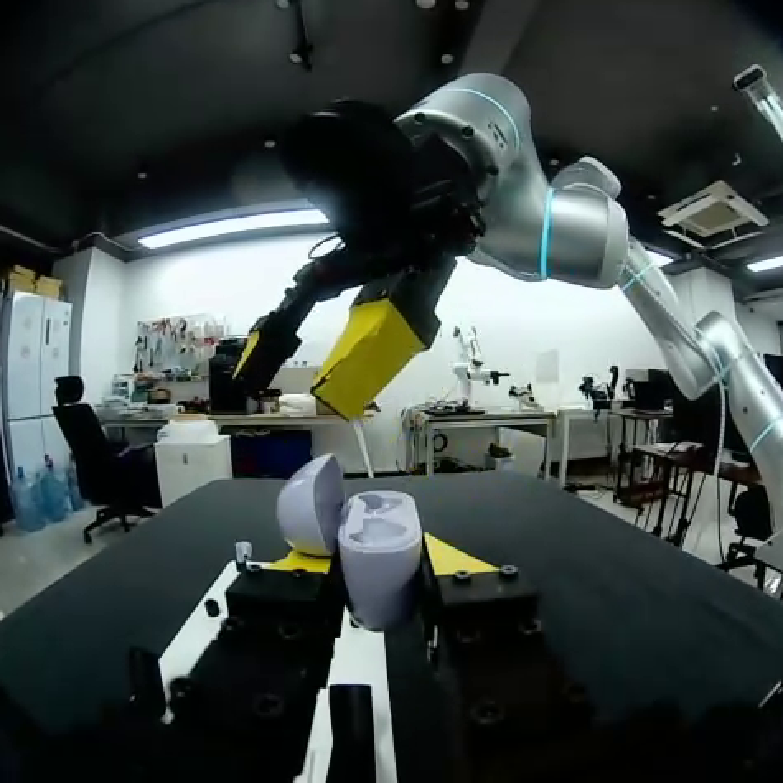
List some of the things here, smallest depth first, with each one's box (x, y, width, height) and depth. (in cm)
1. black office chair: [53, 376, 100, 168]; 158.2 cm
2. white cabinet: [153, 437, 79, 71]; 192.3 cm
3. white desk: [420, 410, 149, 68]; 227.2 cm
4. white desk: [99, 412, 275, 66]; 235.8 cm

